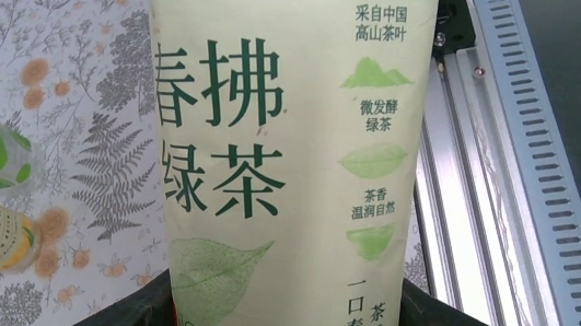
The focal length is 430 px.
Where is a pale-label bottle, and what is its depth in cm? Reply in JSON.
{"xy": [286, 224], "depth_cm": 7.8}
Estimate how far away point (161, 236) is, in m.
0.423
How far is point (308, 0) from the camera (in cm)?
6.6
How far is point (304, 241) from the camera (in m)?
0.079
